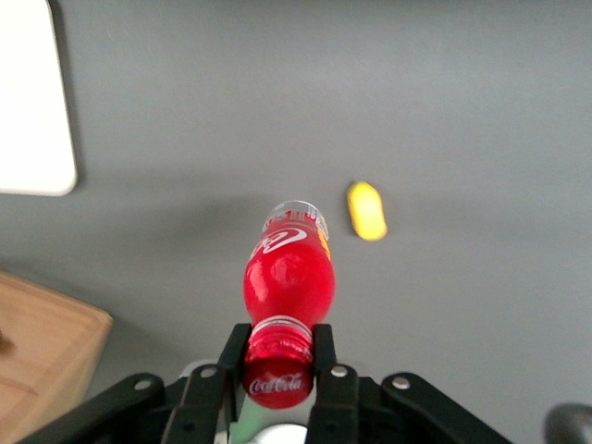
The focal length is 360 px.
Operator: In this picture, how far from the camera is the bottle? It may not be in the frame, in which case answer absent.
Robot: 6.7 inches.
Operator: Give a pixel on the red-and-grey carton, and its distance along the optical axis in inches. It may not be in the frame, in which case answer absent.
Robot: absent
